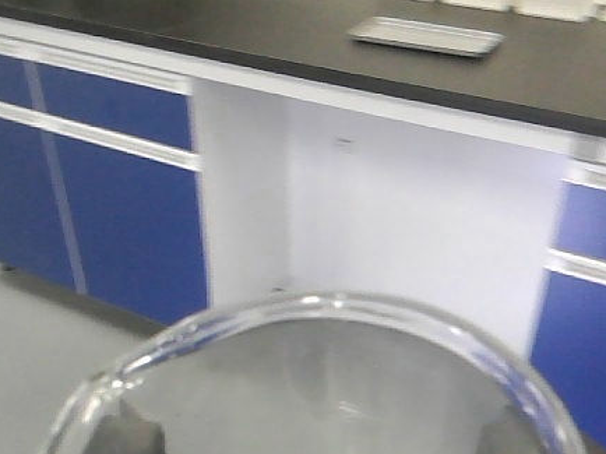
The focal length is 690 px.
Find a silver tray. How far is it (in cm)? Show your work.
Pixel: (434, 38)
Opposite edges: (354, 26), (496, 46)
Span in pixels = √((496 - 354)² + (46 - 26)²) = 143 px
Actual span ≈ 27.0 cm
Distance from the camera = focal length · actual span / span in pixels = 690 · 27.0 / 143 = 130.3 cm
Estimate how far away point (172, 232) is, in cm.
147.5
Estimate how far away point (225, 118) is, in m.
1.393
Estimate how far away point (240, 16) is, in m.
1.361
